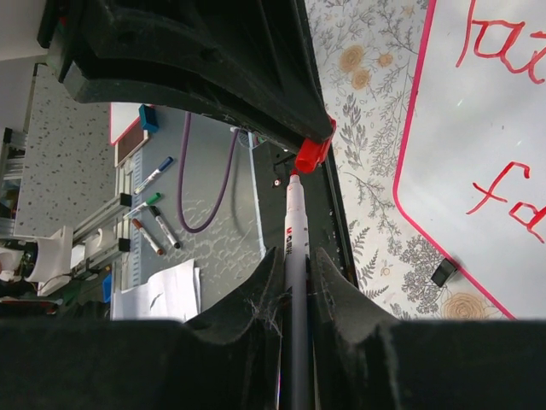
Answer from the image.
For the point at x=234, y=248 versus the point at x=480, y=46, the deeper object is the point at x=234, y=248.
The z-distance from the camera to the point at x=105, y=136 is 94 in.
In the comparison between the point at x=390, y=137 and the point at x=144, y=190, the closer to the camera is the point at x=390, y=137.
Between the point at x=376, y=166 and the point at x=248, y=24, the lens is nearest to the point at x=248, y=24.
The estimated distance from the point at x=376, y=166 to the point at x=105, y=136 is 90 in.
The straight-line distance between the point at x=248, y=24 and the point at x=144, y=190 is 27 in.
The estimated distance from the point at x=390, y=137 to the point at x=480, y=46 is 8 in.
